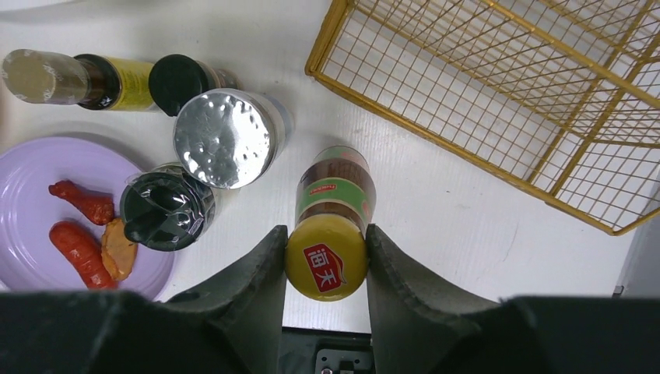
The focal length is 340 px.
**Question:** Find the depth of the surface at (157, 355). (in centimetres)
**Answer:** It's about 3.9 cm away.

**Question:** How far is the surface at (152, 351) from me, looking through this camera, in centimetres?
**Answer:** Roughly 3.8 cm from the viewpoint.

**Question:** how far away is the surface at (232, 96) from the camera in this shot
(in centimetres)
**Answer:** 18.6 cm or so.

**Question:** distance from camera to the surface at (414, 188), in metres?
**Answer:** Roughly 0.355 m from the viewpoint.

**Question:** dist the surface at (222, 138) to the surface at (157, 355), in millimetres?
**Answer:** approx 164 mm

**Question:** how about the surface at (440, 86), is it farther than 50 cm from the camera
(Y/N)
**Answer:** N.

